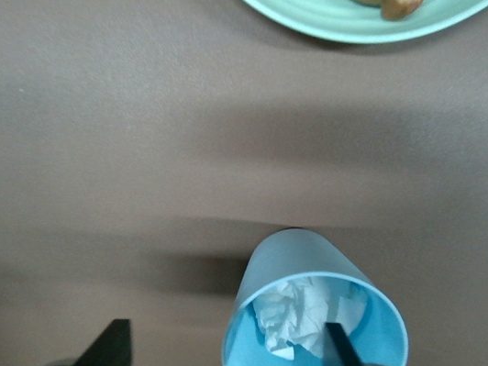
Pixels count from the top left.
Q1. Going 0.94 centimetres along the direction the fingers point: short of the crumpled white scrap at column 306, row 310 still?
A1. yes

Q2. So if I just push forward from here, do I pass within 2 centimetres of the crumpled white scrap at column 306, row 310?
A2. no

